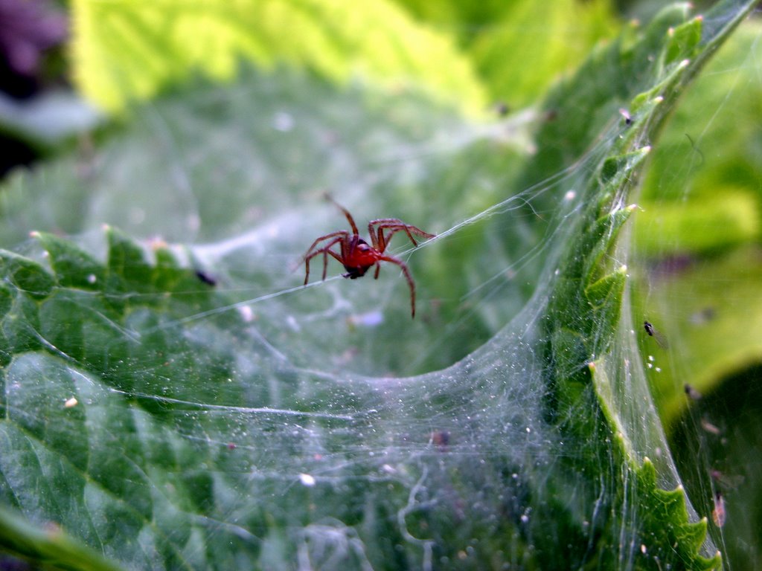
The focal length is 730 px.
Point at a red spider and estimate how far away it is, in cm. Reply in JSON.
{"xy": [362, 250], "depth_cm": 6.2}
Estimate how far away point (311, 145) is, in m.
0.083
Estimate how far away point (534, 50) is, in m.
0.084
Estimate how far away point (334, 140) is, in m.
0.084
